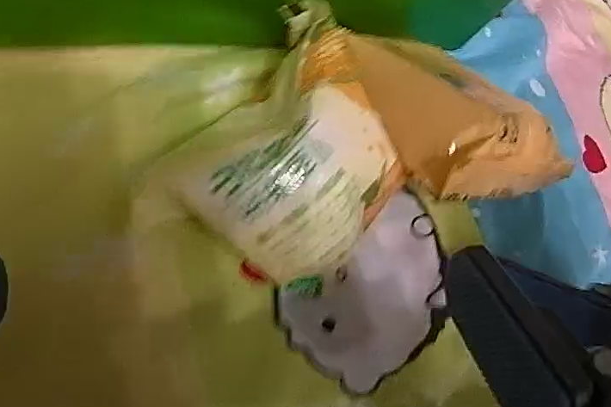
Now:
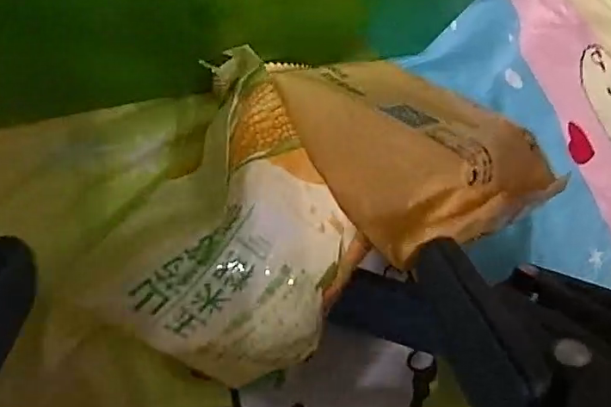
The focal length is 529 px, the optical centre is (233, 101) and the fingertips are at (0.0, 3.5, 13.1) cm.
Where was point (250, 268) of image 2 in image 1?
[313, 166]
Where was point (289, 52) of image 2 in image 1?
[350, 18]
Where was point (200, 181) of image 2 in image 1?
[269, 106]
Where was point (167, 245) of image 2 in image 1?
[243, 145]
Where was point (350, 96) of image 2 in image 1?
[400, 57]
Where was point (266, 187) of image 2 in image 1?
[329, 105]
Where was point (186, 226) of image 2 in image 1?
[259, 133]
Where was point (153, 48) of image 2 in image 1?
out of view
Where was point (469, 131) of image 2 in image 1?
[501, 100]
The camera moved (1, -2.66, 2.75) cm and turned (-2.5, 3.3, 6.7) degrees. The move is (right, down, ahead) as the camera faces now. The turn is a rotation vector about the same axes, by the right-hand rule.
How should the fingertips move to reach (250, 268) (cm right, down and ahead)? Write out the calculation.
Match in image 1: (313, 166)
Lens distortion: small
Corrected for the turn = (313, 166) rotated by (2.5, -3.3, -6.7) degrees = (287, 134)
Parallax in y = 134 - 268 = -134 px
Pixels from centre = 134 - 101 = 33 px
Depth = (focal length × move down - pixels from centre × move ahead) / parallax = (529 × (-2.66) - 33 × 2.75) / (-134) = (-1407.14 - 90.75) / (-134) = -1497.89 / (-134) = 11.2 cm
Right of the camera ≈ 0.4 cm
Down from the camera ≈ 3.7 cm
From the fingertips = (right, down, depth) - fingertips = (0.4, 3.7, 11.2) - (0.0, 3.5, 13.1) = (0.4, 0.2, -1.9) cm
Would closing now pinch that exact spot? yes
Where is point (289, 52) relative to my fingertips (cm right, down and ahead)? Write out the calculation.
Match in image 1: (350, 18)
Lens distortion: small
Corrected for the turn = (350, 18) rotated by (2.5, -3.3, -6.7) degrees = (308, -16)
Parallax in y = -16 - 52 = -68 px
Pixels from centre = -16 - 101 = -117 px
Depth = (focal length × move down - pixels from centre × move ahead) / parallax = (529 × (-2.66) - (-117) × 2.75) / (-68) = (-1407.14 - (-321.75)) / (-68) = -1085.39 / (-68) = 16.0 cm
Right of the camera = (x - centre x) × depth / focal length = (289 - 233) × 16.0 / 529 = 1.7 cm
Down from the camera = (y - centre y) × depth / focal length = (52 - 101) × 16.0 / 529 = -1.5 cm
From the fingertips = (right, down, depth) - fingertips = (1.7, -1.5, 16.0) - (0.0, 3.5, 13.1) = (1.7, -5.0, 2.9) cm
Would closing now pinch that exact spot? no
